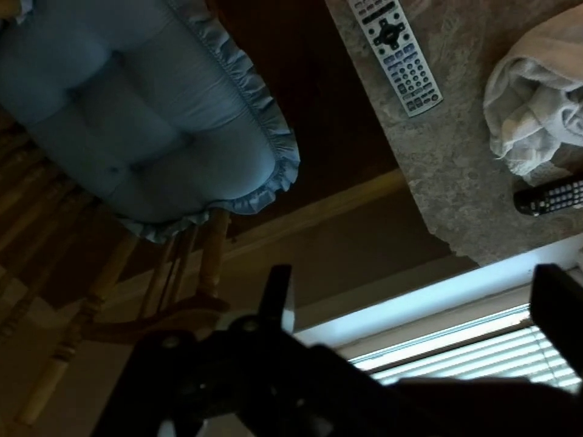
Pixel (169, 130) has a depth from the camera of 76 cm.
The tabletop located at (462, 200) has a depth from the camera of 68 cm.
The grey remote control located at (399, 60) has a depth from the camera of 53 cm.
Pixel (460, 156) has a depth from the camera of 63 cm.
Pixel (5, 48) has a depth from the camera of 72 cm.
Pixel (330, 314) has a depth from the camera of 100 cm.
